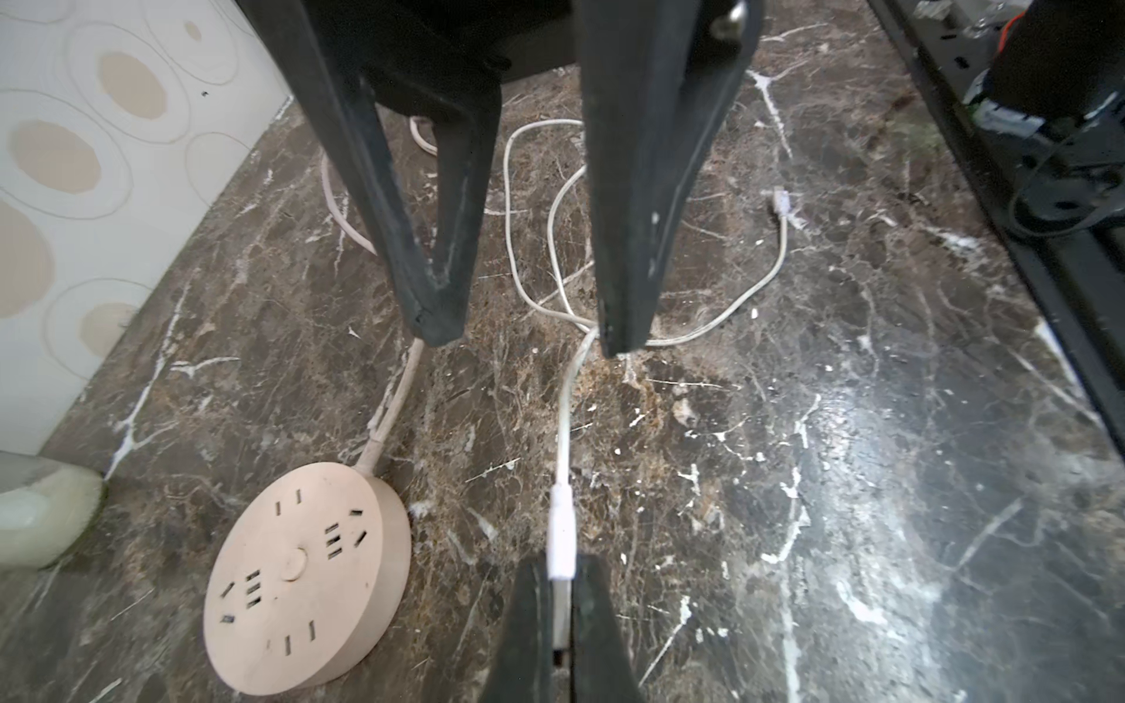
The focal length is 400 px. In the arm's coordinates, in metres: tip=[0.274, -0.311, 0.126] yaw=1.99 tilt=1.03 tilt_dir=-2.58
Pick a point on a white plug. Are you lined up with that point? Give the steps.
White plug: at (562, 530)
Where the gripper would land, going straight down: (613, 588)
Error right in the image ≈ 0.002 m
Error up in the image ≈ 0.008 m
Image right, in the arm's axes = (cos(yaw), sin(yaw)) = (cos(1.99), sin(1.99)) = (-0.407, 0.913)
Image up, in the arm's axes = (-sin(yaw), cos(yaw)) = (-0.913, -0.407)
Move = error right × image right + error up × image up = 0.002 × (-0.407, 0.913) + 0.008 × (-0.913, -0.407) = (-0.008, -0.001) m
Goal = tip + move = (0.274, -0.311) + (-0.008, -0.001) = (0.266, -0.312) m
Length of the move = √((-0.008)² + (-0.001)²) = 0.008 m
Lined up (within 0.02 m)? 0.008 < 0.02, so yes
